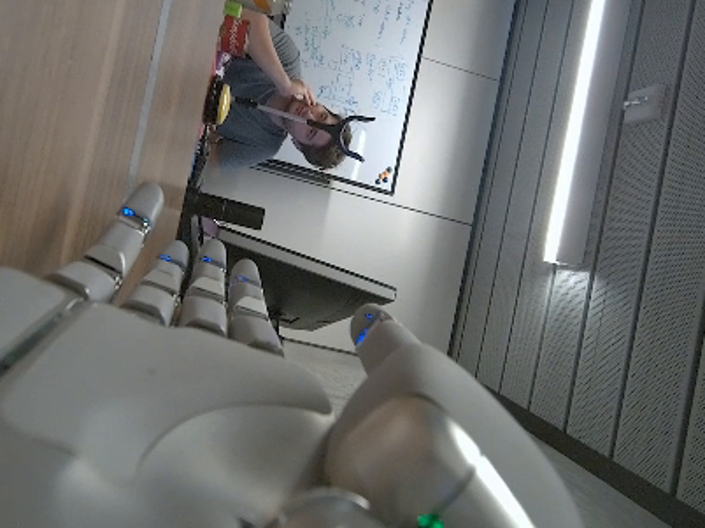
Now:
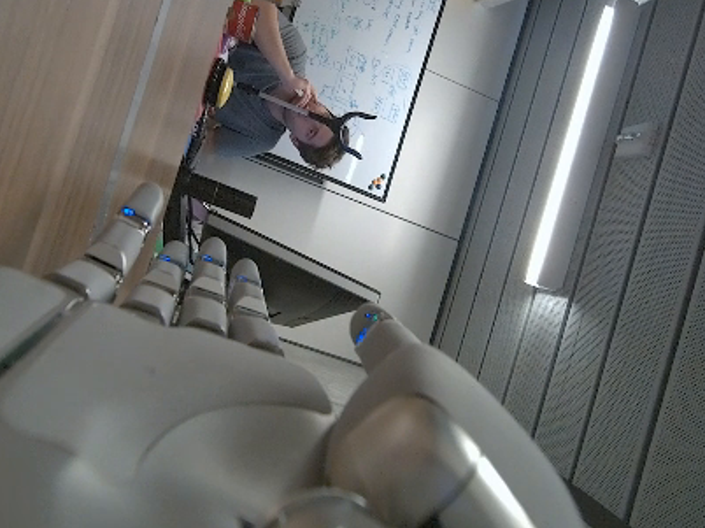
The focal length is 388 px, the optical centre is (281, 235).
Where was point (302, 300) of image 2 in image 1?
[318, 304]
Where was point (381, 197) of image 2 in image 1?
[389, 190]
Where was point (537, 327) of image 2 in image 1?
[561, 304]
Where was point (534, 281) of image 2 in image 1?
[552, 258]
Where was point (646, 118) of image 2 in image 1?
[653, 81]
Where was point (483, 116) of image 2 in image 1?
[484, 97]
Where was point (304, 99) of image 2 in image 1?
[302, 102]
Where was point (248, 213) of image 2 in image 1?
[257, 225]
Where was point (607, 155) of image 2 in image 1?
[616, 123]
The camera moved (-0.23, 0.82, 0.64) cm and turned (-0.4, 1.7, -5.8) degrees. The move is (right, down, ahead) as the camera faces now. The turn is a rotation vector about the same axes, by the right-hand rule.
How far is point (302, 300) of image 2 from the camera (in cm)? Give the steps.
In image 1: (318, 304)
Lens distortion: small
With the camera's turn undone = (318, 304) rotated by (0.4, -1.7, 5.8) degrees = (299, 304)
Disparity in y = 304 - 300 = 4 px, too small to triangulate
Depth by eye ≈ 86.7 cm
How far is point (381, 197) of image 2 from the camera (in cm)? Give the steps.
In image 1: (389, 190)
Lens distortion: small
With the camera's turn undone = (389, 190) rotated by (0.4, -1.7, 5.8) degrees = (381, 198)
Disparity in y = 198 - 197 = 1 px, too small to triangulate
Depth by eye ≈ 216.4 cm
